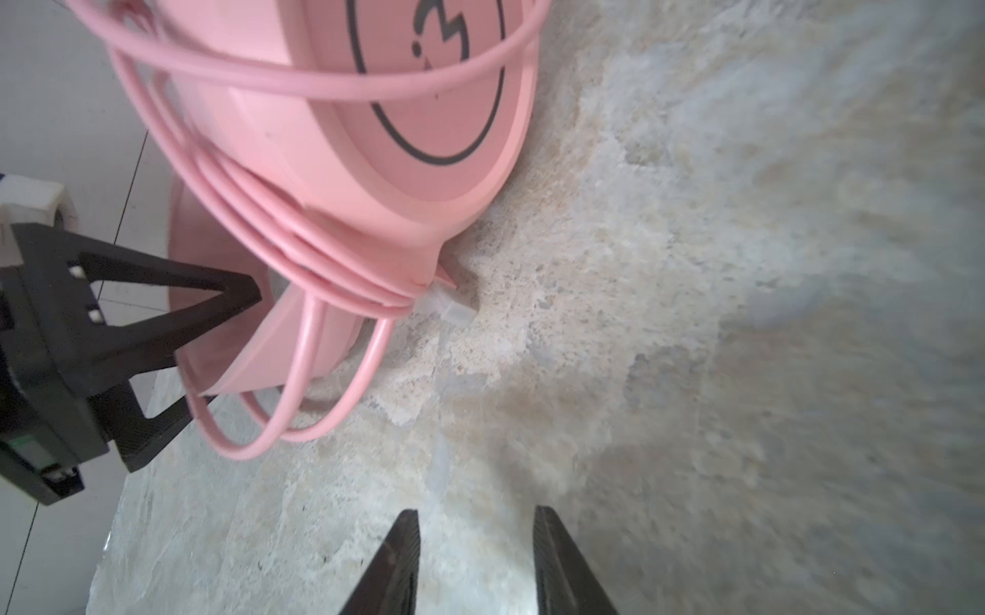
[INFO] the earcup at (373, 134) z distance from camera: 7.8 centimetres
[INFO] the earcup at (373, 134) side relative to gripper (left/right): left
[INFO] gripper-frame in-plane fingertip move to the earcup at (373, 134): left 2.2 centimetres; up 9.0 centimetres
